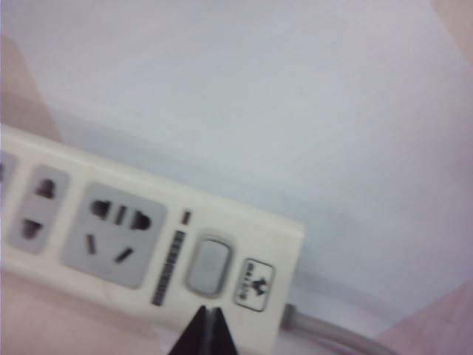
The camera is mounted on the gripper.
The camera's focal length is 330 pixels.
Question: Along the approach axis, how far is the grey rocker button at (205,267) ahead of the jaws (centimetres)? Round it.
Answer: That'd be 3 centimeters.

